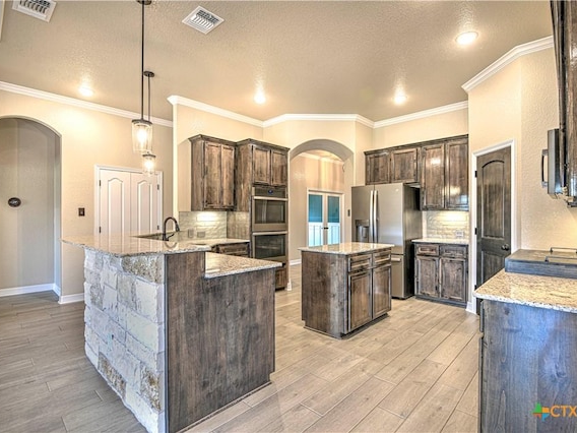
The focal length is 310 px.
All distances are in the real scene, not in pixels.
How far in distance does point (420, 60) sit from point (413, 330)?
10.3 ft

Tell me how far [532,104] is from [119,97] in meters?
5.43

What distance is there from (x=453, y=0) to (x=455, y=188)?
2.87m

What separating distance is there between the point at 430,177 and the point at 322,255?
276 centimetres

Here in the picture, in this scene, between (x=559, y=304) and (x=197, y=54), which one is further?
(x=197, y=54)

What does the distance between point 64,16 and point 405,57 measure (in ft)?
11.3

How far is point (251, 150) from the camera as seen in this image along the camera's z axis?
5.01m

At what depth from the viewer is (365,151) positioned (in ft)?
18.8

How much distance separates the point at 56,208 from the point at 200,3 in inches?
170

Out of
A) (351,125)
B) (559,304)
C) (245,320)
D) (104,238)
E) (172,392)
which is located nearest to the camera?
(559,304)

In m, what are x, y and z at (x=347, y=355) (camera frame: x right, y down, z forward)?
(0.57, 1.32, 2.90)

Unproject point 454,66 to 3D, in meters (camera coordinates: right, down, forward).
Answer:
(2.02, -1.82, 3.69)

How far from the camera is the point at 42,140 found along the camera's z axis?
17.8ft

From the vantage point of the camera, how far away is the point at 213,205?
4959mm

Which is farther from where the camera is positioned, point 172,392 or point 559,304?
point 172,392

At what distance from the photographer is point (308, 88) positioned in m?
4.36

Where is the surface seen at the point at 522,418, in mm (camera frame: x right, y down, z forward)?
(1098, 945, 1414)

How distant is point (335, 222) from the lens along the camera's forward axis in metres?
9.13

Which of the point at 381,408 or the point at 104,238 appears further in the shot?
the point at 104,238

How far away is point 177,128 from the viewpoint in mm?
4816

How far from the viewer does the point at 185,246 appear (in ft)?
6.53

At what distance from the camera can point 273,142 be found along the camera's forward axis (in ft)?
19.2

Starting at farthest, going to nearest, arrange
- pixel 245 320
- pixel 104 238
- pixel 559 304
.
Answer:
pixel 104 238 > pixel 245 320 > pixel 559 304
